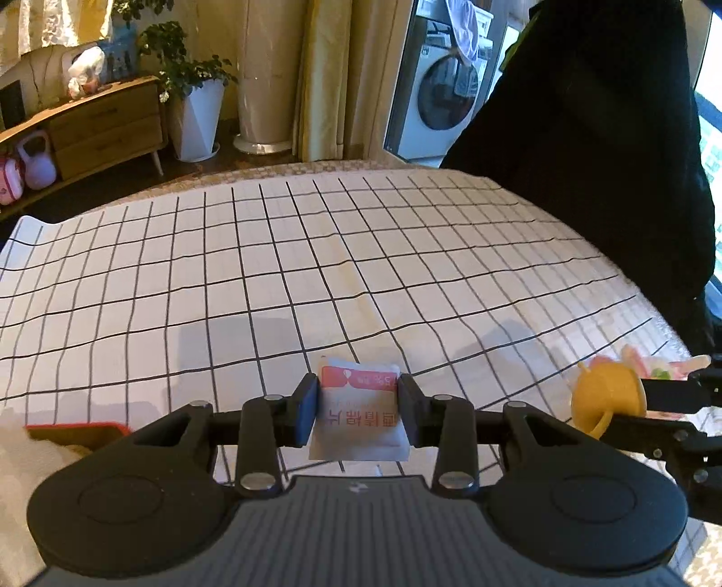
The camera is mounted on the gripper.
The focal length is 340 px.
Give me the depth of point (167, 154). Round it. The depth is 54 in.
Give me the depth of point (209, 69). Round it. The depth is 43 in.
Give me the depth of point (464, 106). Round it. The depth is 66 in.
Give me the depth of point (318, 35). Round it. The depth is 41 in.
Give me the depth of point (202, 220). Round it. The depth is 14 in.
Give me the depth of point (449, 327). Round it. The depth is 12 in.
